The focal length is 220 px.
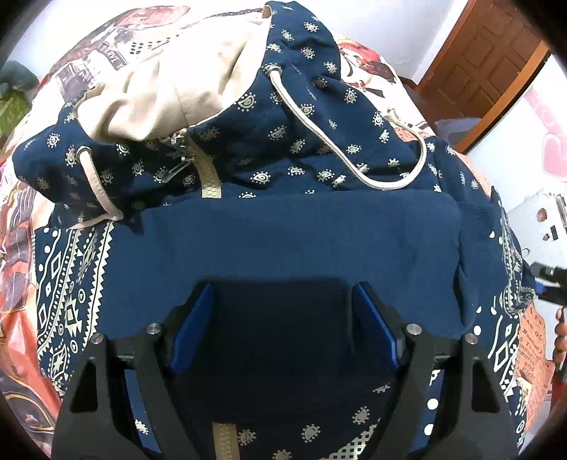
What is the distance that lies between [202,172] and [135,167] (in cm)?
4.6

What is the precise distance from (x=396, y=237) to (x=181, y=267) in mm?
135

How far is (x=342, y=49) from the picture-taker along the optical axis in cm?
27.2

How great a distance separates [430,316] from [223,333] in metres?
0.13

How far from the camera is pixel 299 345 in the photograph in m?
0.10

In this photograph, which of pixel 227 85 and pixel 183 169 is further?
pixel 183 169

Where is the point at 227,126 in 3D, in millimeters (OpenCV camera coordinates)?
(-28, -51, 98)

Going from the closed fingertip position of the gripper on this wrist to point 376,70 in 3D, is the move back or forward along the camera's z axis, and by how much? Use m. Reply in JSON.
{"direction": "forward", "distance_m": 0.138}

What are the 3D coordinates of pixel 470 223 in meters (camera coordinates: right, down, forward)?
(0.149, -0.003, 0.126)

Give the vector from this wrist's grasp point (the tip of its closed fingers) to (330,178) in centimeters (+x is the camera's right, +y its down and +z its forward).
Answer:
(3.2, -6.9, 1.4)

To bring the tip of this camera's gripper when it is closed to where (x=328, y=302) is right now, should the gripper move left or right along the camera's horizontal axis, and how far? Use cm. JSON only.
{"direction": "right", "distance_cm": 2.4}

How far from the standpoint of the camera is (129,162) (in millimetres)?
99

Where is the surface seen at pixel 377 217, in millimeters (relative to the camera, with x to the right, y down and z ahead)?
(58, -6, 127)

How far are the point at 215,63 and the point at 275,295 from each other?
131 mm

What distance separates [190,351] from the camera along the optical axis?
0.229ft

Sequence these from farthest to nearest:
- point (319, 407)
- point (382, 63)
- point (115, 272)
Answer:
point (382, 63), point (115, 272), point (319, 407)

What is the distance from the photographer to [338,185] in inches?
5.70

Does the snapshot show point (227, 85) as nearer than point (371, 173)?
Yes

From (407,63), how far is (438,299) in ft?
7.18

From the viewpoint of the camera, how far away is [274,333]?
10.6 centimetres

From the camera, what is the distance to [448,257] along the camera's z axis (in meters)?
0.12

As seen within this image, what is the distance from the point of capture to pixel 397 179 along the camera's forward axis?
0.14 meters

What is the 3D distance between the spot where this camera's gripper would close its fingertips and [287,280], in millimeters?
15

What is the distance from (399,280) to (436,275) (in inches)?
1.28

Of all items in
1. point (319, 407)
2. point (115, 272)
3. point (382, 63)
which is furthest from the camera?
point (382, 63)

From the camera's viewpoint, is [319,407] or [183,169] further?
[183,169]

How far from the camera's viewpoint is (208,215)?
0.421 feet
